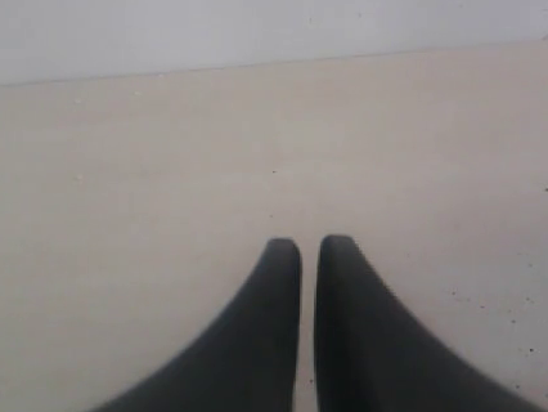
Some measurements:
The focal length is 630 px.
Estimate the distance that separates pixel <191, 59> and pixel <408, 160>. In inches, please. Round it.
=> 12
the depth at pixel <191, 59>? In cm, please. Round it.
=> 71
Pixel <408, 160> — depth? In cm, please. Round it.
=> 53
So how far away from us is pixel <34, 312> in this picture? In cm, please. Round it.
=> 42
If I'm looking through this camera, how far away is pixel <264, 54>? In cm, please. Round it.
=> 71
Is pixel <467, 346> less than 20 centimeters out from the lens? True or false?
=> False.
